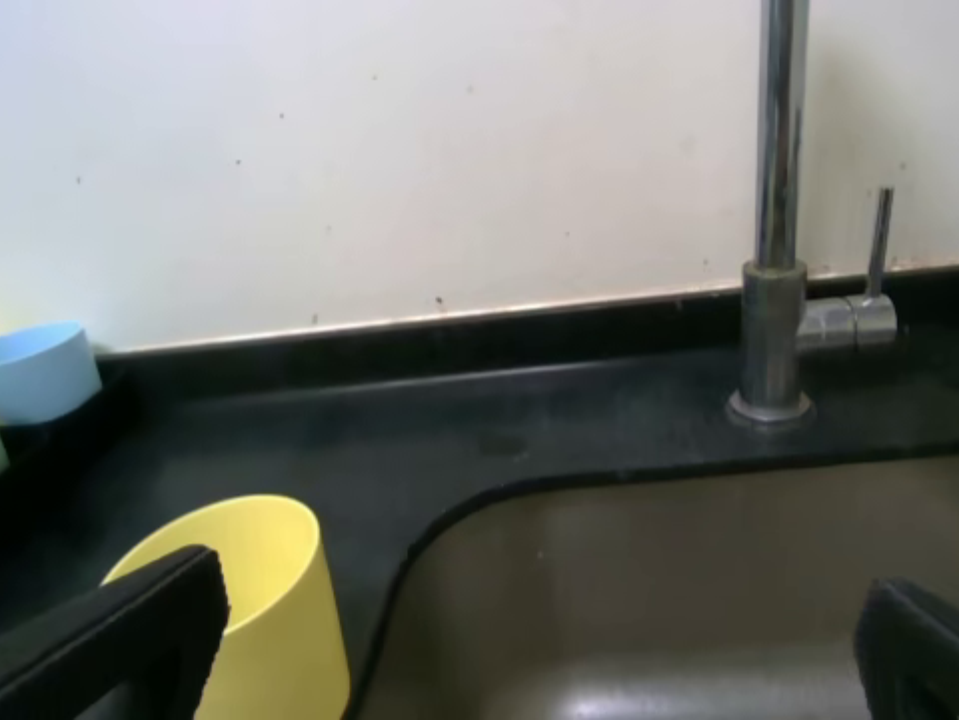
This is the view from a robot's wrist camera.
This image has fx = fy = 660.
Query: If this photo were printed on thin paper and held up to a light, would the yellow cup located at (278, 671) look to the right or left of the faucet when seen from the front?
Result: Left
Query: If someone said the camera shows the yellow cup on the gripper's right, would you disagree or agree?
Result: Disagree
Query: Which is safer from a crop that removes the top part of the photo, the faucet or the yellow cup?
Result: The yellow cup
Query: After rotating the image 180 degrees, would the faucet be shown lower than the yellow cup?
Result: Yes
Query: If the camera rolled a full turn around its lens axis, which side of the image would the faucet be on, left or right?
Result: Right
